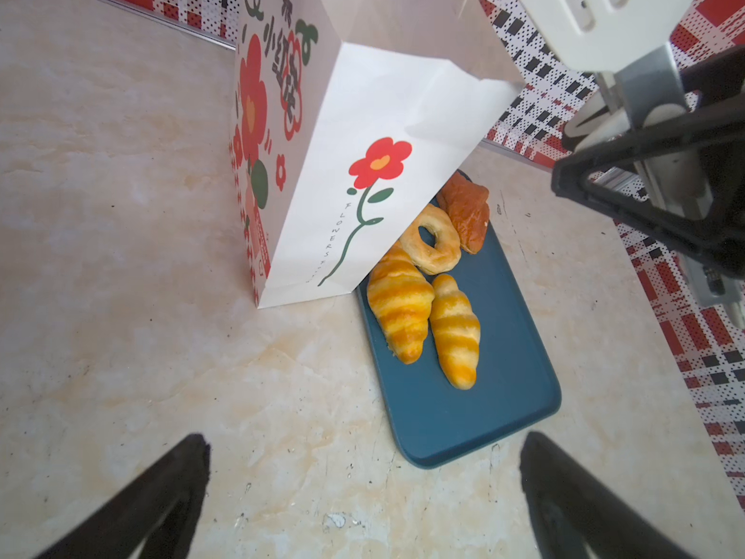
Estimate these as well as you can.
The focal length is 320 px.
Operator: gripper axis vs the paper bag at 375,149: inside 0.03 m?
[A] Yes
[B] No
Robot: B
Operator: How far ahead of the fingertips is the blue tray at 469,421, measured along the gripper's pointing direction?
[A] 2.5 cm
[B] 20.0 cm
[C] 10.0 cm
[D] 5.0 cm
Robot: B
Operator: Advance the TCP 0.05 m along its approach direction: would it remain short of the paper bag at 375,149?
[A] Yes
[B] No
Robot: A
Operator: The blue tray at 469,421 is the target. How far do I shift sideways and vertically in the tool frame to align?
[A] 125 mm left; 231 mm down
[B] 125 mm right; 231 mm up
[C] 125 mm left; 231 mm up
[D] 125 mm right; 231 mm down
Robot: D
